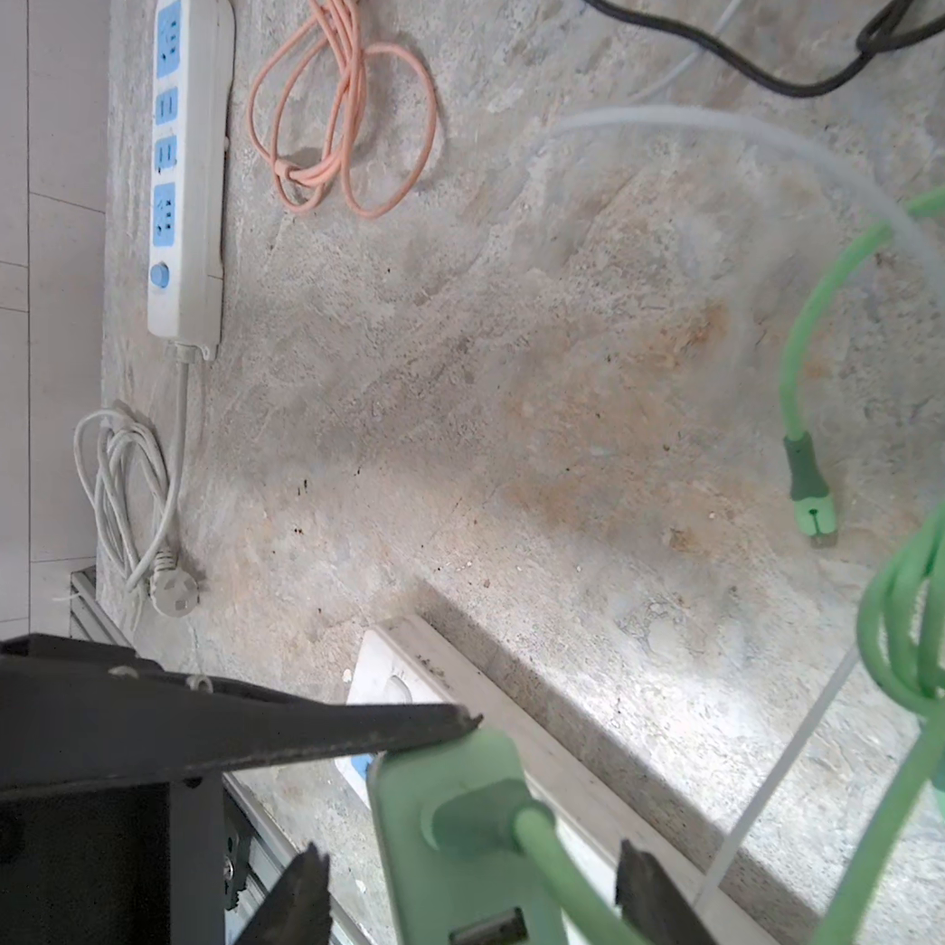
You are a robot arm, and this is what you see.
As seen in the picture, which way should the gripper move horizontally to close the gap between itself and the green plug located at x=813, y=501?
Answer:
right
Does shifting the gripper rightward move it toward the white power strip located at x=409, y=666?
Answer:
No
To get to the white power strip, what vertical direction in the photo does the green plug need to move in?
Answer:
down
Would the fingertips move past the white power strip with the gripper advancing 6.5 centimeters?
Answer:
No
